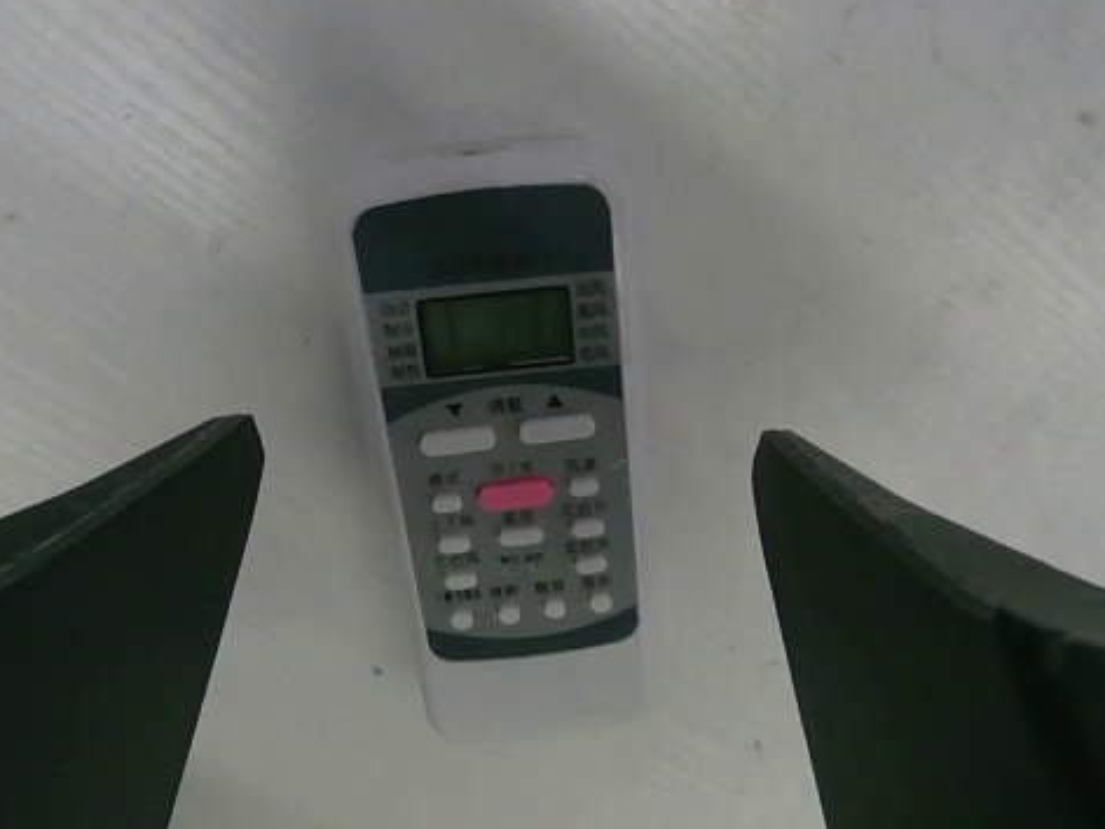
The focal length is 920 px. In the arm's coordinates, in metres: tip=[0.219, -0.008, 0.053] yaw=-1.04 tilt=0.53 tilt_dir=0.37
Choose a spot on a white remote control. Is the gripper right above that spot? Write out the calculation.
White remote control: at (488, 303)
Going straight down, the gripper lands at: (497, 387)
Offset right in the picture ≈ -0.002 m
Offset up in the picture ≈ 0.017 m
Picture right, in the arm's axes = (cos(yaw), sin(yaw)) = (cos(-1.04), sin(-1.04)) = (0.506, -0.862)
Picture up, in the arm's axes = (-sin(yaw), cos(yaw)) = (0.862, 0.506)
Move = offset right * picture right + offset up * picture up = -0.002 * (0.506, -0.862) + 0.017 * (0.862, 0.506) = (0.014, 0.010) m
Goal = tip + move = (0.219, -0.008) + (0.014, 0.010) = (0.233, 0.002) m
Length of the move = sqrt(0.014^2 + 0.010^2) = 0.017 m
Lined up (within 0.02 m)? 0.017 < 0.02, so yes
